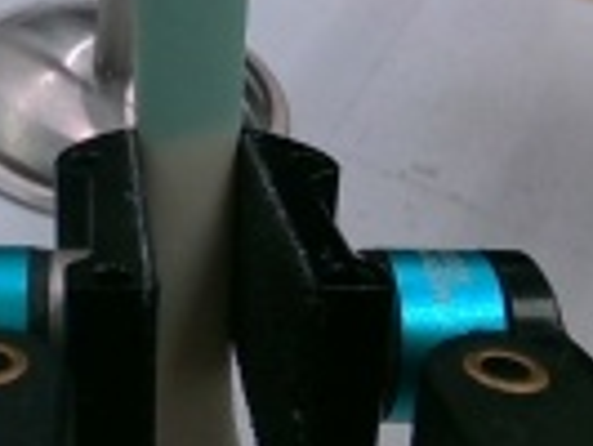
Give me the range from the camera to the spot at pixel x=403, y=131. (in inches) Number only.
16.9

Tell me whether the spot at pixel x=104, y=225 is closer to the camera than the spot at pixel x=532, y=180.
yes

Is the spot at pixel x=15, y=367 or the spot at pixel x=42, y=122 the nearer one?
spot at pixel x=15, y=367

